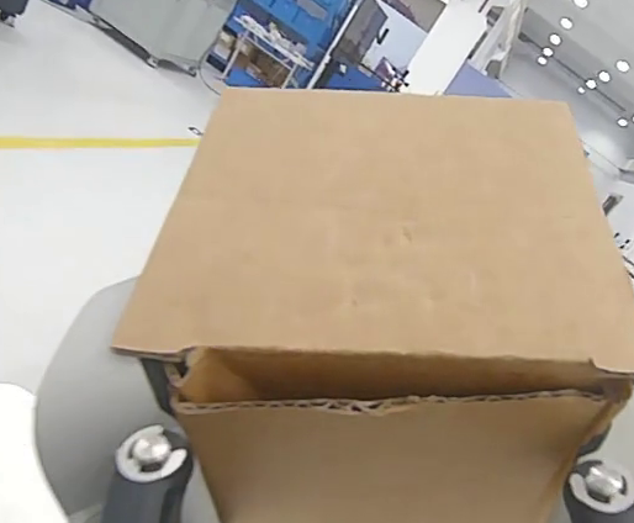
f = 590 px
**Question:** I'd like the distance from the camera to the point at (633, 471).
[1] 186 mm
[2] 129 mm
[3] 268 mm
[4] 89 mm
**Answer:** 4

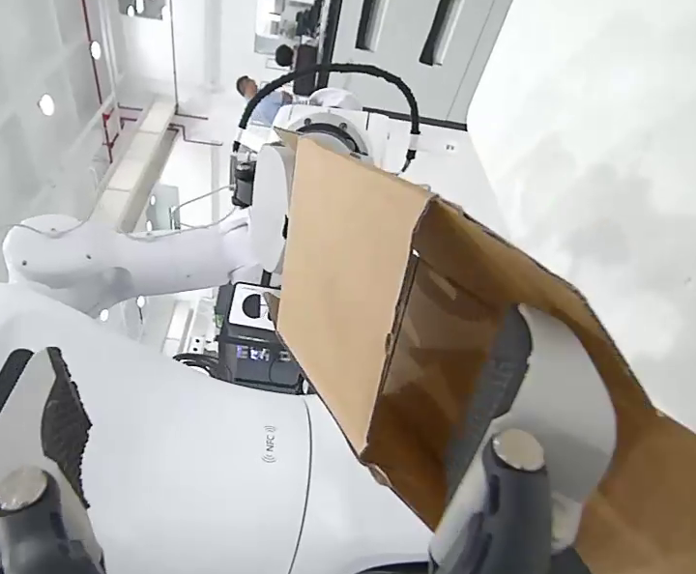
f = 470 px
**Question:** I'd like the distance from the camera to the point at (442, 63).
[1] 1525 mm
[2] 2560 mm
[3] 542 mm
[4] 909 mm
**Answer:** 4

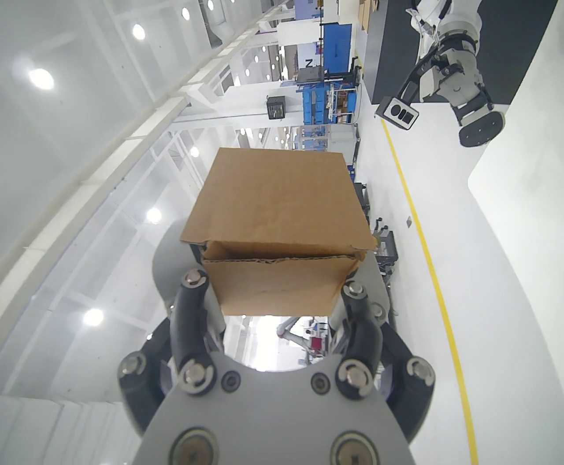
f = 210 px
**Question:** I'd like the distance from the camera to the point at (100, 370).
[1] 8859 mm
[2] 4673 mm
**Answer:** 2

